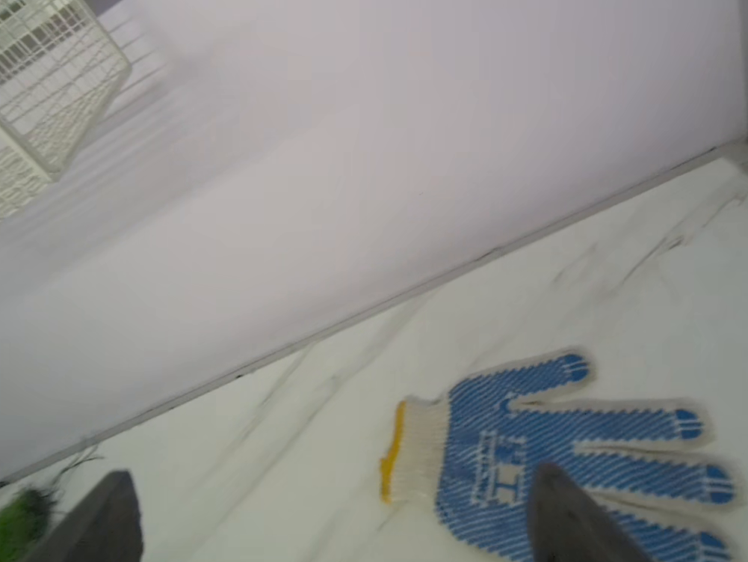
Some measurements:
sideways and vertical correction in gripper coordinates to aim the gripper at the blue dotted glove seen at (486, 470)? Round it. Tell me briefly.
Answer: Go 11 centimeters right and 23 centimeters down.
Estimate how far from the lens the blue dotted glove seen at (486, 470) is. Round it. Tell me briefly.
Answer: About 36 centimeters.
